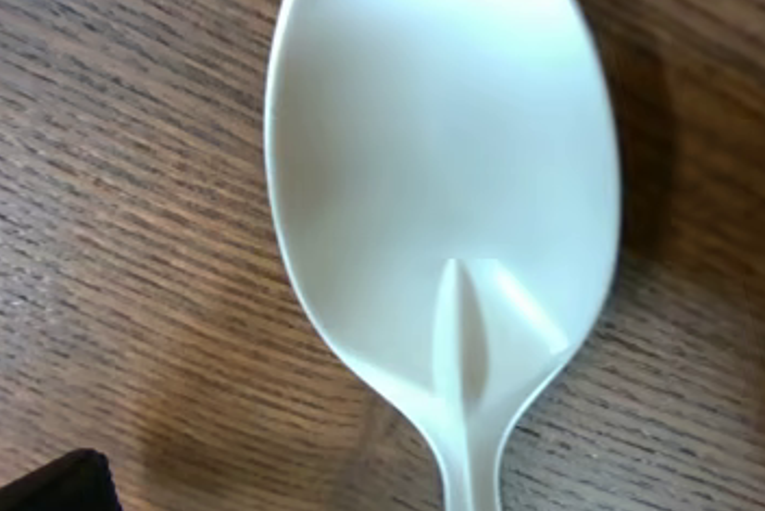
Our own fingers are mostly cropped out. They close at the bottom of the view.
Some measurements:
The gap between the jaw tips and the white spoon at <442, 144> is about 5 centimeters.
